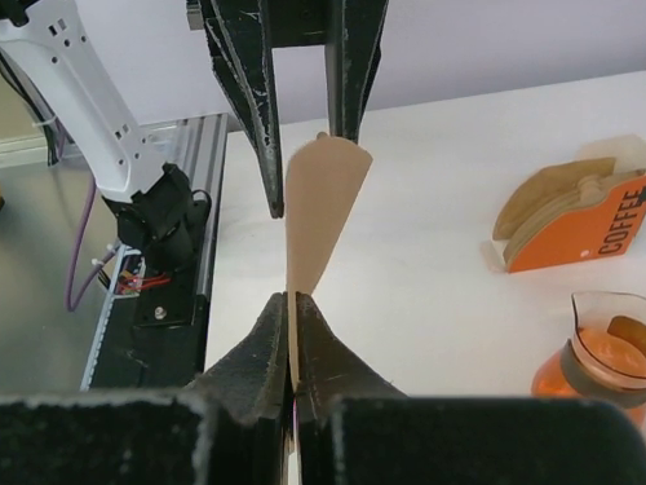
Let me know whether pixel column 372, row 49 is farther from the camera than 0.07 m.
Yep.

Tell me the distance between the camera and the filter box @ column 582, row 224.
About 0.520 m from the camera.

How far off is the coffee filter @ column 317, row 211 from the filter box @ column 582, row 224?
Estimated: 0.445 m.

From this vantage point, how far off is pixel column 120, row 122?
It's roughly 0.478 m from the lens.

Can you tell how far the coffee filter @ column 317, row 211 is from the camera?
0.160 m, roughly.

